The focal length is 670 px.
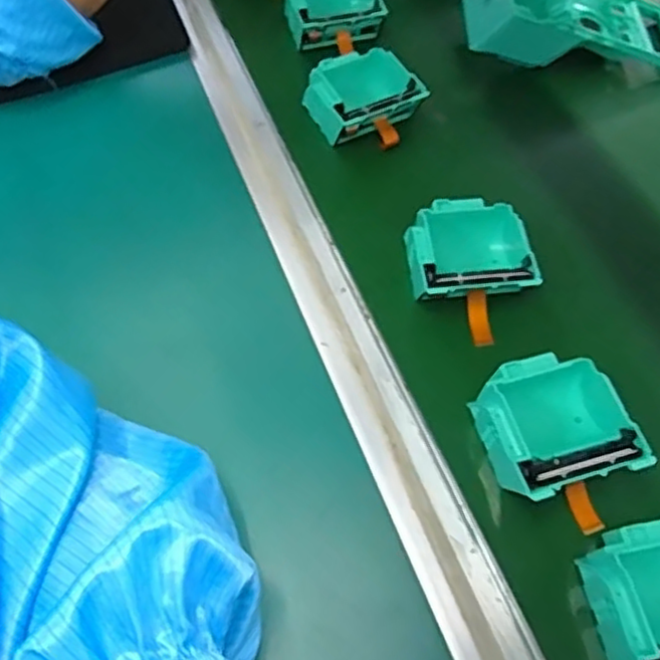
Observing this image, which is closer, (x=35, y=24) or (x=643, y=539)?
(x=643, y=539)

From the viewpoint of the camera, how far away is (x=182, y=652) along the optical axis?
0.856ft

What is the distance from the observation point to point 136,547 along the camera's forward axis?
0.864 ft

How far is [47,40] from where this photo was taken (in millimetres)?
497

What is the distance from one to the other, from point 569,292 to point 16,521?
34.7 cm

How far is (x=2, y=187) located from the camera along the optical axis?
523 millimetres

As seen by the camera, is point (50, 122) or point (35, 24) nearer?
point (35, 24)

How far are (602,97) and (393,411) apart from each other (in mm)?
346

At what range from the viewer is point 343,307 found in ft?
1.441

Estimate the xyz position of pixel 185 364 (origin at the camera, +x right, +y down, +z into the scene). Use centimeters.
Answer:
(-9.5, 2.2, 44.6)

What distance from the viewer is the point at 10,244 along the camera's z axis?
511 millimetres

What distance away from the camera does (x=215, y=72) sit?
0.562 m

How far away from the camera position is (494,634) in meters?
0.346

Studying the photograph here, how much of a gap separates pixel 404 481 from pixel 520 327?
132 millimetres

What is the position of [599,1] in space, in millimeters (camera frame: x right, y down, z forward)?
(238, -290, 585)

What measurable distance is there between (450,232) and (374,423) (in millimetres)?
138

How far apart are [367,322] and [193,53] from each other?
0.981 feet

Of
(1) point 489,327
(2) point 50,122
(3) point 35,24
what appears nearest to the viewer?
(1) point 489,327

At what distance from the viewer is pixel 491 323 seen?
1.441 feet

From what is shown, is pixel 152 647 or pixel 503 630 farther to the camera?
pixel 503 630

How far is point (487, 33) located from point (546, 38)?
0.159ft

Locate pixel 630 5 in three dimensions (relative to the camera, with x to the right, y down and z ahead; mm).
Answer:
(266, -287, 585)

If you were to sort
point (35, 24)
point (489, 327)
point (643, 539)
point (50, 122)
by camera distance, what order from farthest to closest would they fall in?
point (50, 122), point (35, 24), point (489, 327), point (643, 539)
